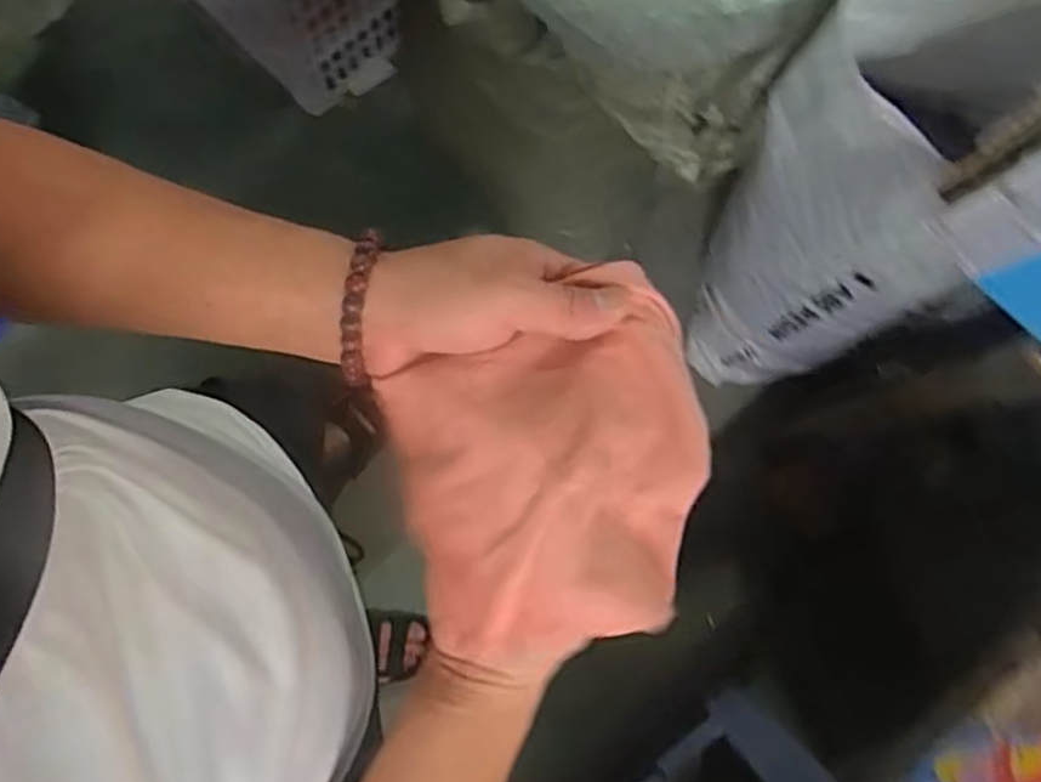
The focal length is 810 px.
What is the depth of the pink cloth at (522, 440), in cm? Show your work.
Opposite edges: (567, 275), (652, 633)
Actual size ≈ 15.4 cm
Apparent size = √((652 - 567)² + (633 - 275)²) = 368 px
Distance = focal length · actual size / apparent size = 810 · 15.4 / 368 = 33.9 cm
